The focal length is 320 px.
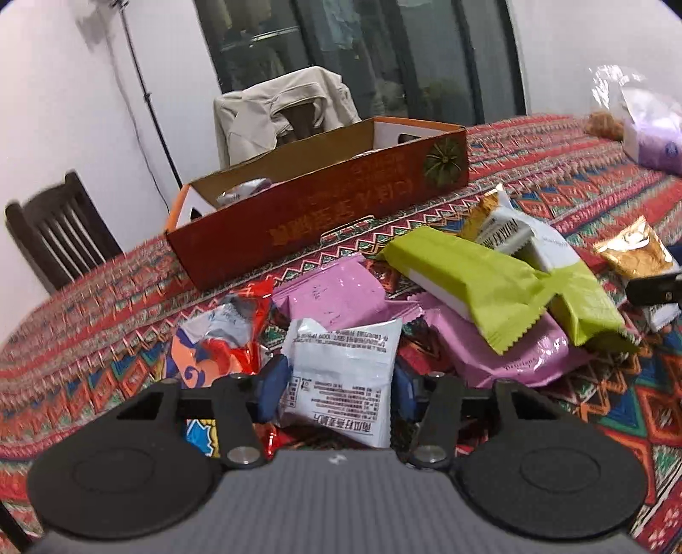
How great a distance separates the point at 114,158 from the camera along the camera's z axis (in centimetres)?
104.5

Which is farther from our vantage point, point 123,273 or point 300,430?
point 123,273

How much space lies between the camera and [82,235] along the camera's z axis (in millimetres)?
709

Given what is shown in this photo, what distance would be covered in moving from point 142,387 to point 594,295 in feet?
1.016

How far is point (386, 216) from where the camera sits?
323 millimetres

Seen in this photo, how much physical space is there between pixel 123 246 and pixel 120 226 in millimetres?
95

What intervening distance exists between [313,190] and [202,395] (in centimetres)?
22.6

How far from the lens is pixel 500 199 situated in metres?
0.210

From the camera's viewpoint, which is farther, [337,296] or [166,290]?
[166,290]

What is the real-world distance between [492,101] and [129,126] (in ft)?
8.317

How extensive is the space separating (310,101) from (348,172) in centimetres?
94.4

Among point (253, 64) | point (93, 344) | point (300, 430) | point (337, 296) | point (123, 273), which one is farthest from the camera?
point (253, 64)

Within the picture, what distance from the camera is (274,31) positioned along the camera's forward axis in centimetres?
142.0

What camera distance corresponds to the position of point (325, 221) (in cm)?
30.3

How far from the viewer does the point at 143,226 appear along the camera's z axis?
3.972 feet

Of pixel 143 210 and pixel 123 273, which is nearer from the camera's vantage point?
pixel 123 273

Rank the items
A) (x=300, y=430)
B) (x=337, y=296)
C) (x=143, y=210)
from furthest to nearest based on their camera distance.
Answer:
(x=143, y=210) → (x=337, y=296) → (x=300, y=430)

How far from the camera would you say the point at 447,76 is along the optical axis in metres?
1.834

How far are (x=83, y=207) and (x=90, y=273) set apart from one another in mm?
489

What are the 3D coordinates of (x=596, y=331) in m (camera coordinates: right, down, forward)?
(0.128, 0.023, 0.118)

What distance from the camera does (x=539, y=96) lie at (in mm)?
1955

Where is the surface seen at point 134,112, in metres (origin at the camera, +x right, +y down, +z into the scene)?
(-1.025, -0.859, 1.177)

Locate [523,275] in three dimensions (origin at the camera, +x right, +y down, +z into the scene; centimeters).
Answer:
(9.2, -0.5, 14.1)
